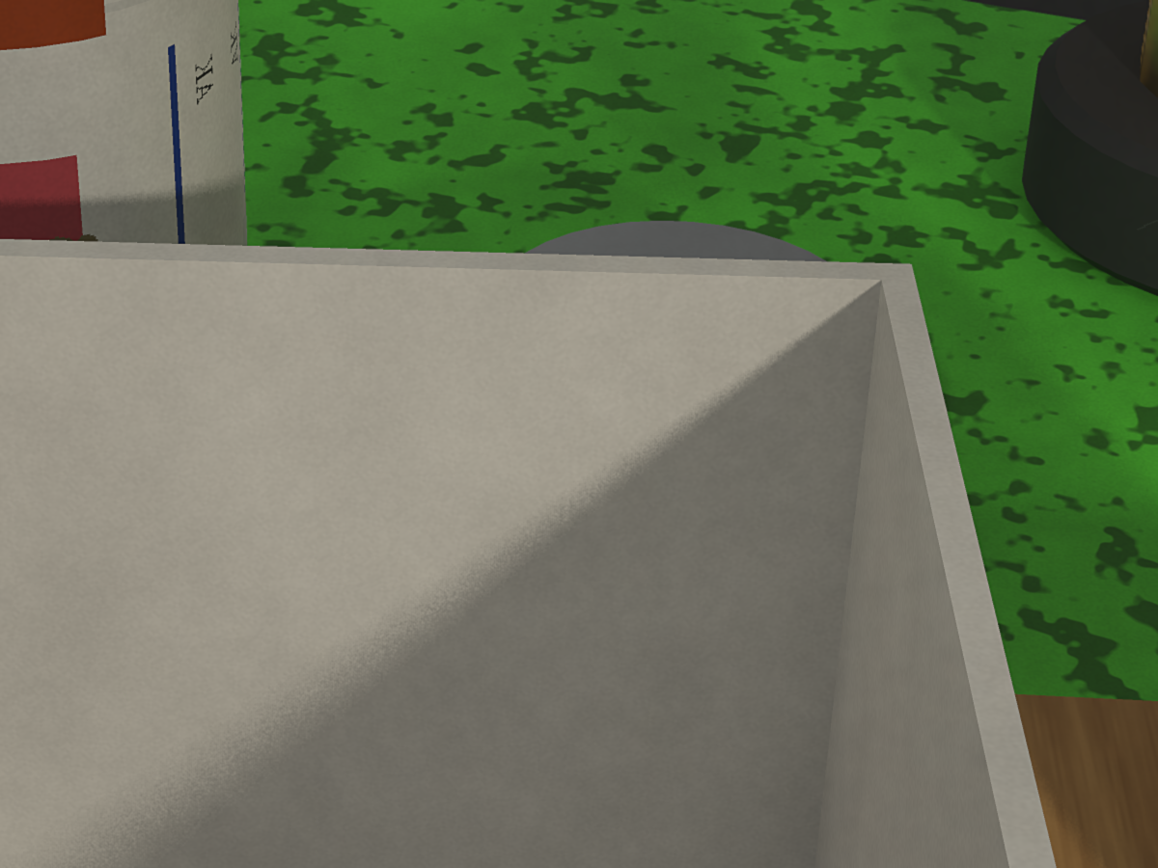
Operator: Could you estimate how far the point at column 1051, row 495 is from the camera in centimetres?
Robot: 52.9
Operator: Could you estimate how far the point at column 576, row 249 is from the camera in centimetres?
Robot: 53.6
Operator: Could you estimate how far the point at column 555, row 247 is from the camera in centimetres?
Robot: 53.7
Operator: Could you estimate how far the point at column 435, row 667 is from the camera in centimetres?
Robot: 39.1
Operator: Could you estimate how far the point at column 426, row 454 is from the camera in centimetres?
Robot: 37.0
